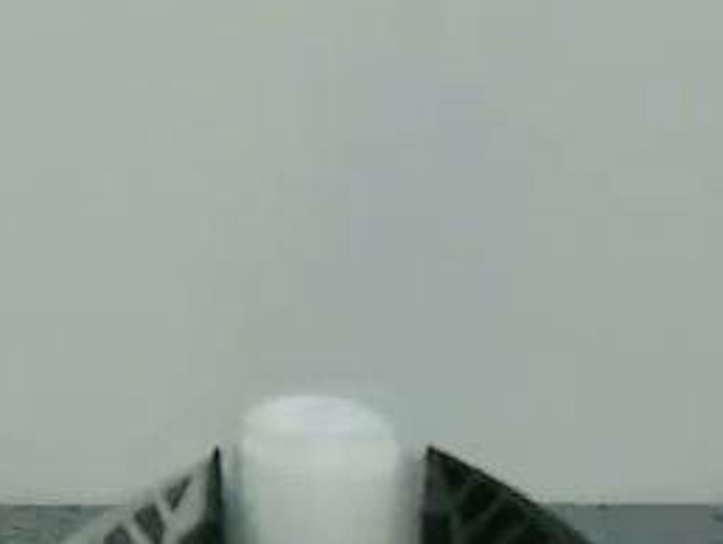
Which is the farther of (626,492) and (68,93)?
(626,492)

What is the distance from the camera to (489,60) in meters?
0.551

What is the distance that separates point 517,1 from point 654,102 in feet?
0.297

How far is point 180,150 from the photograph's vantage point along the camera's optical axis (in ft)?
1.713

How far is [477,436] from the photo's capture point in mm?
628

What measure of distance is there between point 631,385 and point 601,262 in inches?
3.04

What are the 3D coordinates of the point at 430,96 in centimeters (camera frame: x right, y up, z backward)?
(3.0, 7.6, -54.9)

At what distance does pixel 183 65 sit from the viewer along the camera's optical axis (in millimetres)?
508

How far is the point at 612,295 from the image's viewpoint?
62.5 cm

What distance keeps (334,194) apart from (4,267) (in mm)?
142

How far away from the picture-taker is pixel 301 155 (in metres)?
0.541

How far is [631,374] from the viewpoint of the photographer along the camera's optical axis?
2.132 feet

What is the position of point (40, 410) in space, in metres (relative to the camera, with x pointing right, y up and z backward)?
(-0.139, -0.060, -0.550)

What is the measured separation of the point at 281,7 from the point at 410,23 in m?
0.057

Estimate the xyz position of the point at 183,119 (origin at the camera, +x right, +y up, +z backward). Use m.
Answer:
(-0.073, 0.062, -0.517)

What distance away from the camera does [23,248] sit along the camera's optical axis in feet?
1.703

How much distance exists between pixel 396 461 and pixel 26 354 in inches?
17.32

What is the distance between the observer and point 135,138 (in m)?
0.514

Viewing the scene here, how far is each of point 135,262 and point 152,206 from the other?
26 millimetres
